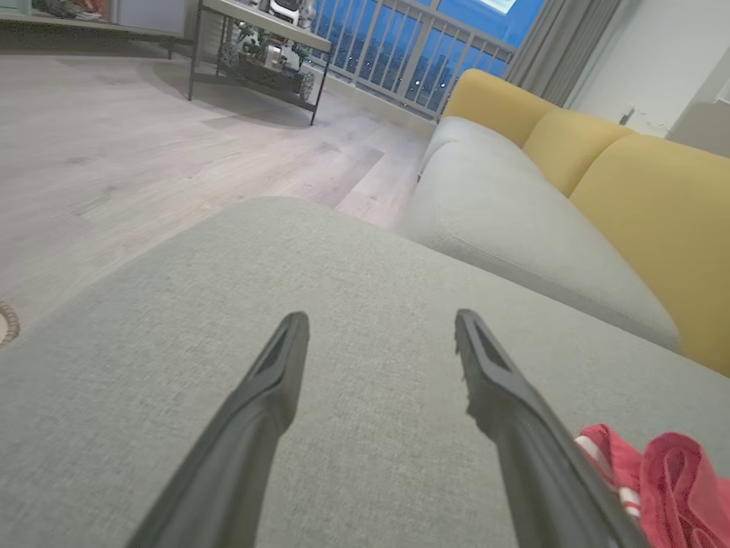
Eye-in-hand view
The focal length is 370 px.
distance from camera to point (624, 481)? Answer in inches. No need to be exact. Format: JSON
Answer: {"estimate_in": 8}
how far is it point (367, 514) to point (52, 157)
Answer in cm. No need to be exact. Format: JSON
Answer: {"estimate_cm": 126}
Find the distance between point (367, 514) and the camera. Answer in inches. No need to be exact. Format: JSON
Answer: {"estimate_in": 7}
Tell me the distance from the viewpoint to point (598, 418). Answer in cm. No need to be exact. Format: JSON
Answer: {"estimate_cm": 30}
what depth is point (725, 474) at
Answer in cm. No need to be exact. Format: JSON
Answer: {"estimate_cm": 29}
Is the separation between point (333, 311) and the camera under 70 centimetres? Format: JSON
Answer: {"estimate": true}
